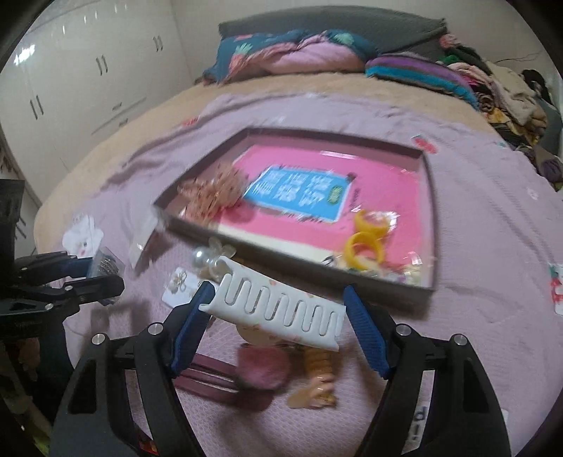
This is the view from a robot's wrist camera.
the white comb clip at <282, 309> → the orange clip at <317, 387> length: 73 mm
the pompom at <262, 369> → the box at <387, 182> length: 260 mm
pixel <242, 204> → the maroon clip at <208, 383> length: 201 mm
pixel <377, 235> → pixel <445, 148> length: 305 mm
pixel <260, 195> → pixel <232, 238> length: 103 mm
